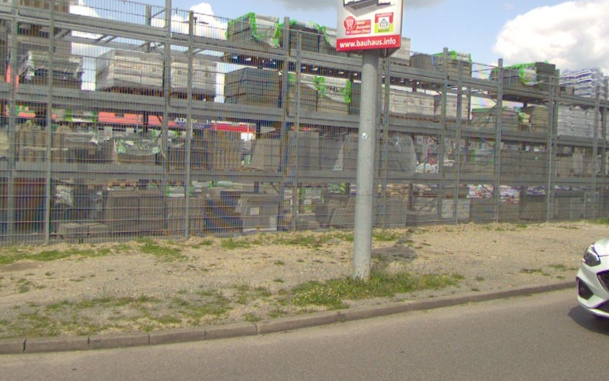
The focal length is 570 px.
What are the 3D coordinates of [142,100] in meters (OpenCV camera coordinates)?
(-3.05, -1.61, 10.41)

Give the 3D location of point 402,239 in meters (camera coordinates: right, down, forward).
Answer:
(1.89, 0.91, 11.52)

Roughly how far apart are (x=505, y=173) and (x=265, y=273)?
10694mm

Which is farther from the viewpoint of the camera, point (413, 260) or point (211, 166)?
point (211, 166)

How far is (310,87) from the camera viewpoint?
13.0 metres

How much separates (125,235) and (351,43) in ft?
17.9

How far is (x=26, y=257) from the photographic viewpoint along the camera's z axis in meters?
7.73

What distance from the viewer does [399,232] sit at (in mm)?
12706

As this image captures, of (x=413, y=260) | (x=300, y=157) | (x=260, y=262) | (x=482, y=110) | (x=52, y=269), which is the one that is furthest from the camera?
(x=482, y=110)

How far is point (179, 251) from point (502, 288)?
4.52 meters

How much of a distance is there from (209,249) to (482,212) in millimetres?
9578

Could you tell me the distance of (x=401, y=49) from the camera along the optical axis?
48.1 ft

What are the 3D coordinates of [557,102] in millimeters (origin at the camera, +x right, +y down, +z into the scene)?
(7899, -2683, 19040)

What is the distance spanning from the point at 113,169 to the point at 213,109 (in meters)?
2.41

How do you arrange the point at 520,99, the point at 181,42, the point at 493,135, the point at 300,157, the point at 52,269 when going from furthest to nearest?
the point at 520,99 > the point at 493,135 > the point at 300,157 > the point at 181,42 > the point at 52,269

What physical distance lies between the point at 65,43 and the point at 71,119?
7937mm

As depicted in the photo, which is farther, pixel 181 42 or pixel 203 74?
pixel 203 74

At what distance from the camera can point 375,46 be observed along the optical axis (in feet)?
24.9

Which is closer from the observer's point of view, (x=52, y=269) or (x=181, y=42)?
(x=52, y=269)

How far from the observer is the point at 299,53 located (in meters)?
12.5

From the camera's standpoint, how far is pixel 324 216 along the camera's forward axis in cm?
1417

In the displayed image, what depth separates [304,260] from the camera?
877 cm

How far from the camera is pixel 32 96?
9.26 m
